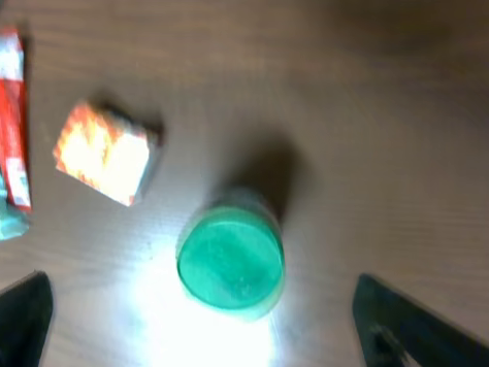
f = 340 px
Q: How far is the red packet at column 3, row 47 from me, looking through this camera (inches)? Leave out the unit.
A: 11.6
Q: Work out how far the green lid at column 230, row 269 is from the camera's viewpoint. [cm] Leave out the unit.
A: 18.5
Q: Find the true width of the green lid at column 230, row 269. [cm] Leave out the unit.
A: 5.7
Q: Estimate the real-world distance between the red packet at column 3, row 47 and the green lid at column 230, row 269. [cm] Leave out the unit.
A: 27.6
